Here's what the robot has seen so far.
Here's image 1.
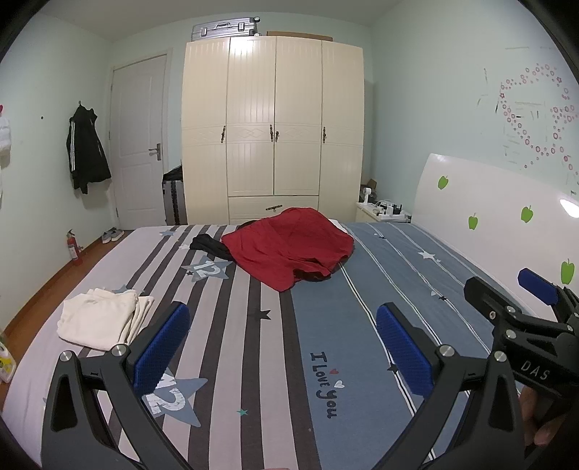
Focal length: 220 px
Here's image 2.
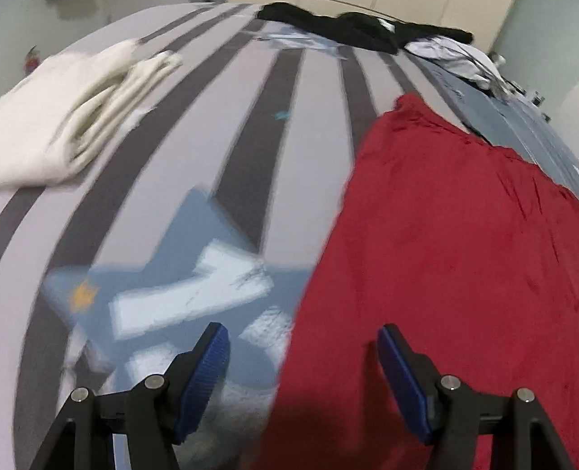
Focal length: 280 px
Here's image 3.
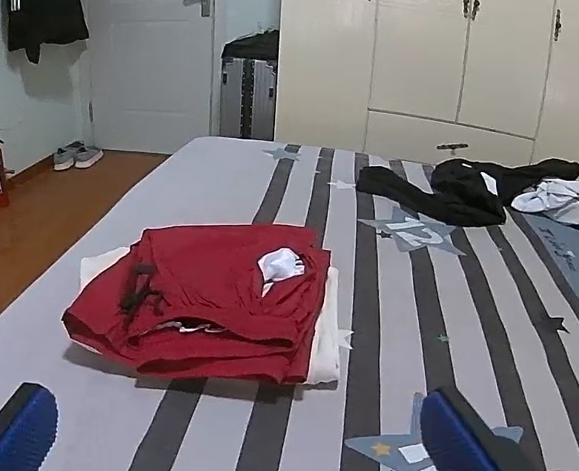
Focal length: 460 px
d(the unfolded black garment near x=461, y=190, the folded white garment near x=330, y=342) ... 0.66m
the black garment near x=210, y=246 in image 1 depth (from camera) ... 0.98m
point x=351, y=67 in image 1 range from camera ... 1.48m
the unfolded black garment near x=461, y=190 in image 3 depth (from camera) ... 1.03m
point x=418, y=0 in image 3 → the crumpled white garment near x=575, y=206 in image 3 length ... 1.10m
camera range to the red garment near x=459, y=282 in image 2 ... 0.17m
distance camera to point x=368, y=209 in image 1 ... 1.72m
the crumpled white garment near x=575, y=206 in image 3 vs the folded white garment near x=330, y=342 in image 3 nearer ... the folded white garment
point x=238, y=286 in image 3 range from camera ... 0.58m
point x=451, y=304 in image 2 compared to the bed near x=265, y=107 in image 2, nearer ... point x=451, y=304 in image 2
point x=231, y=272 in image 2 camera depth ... 0.16m
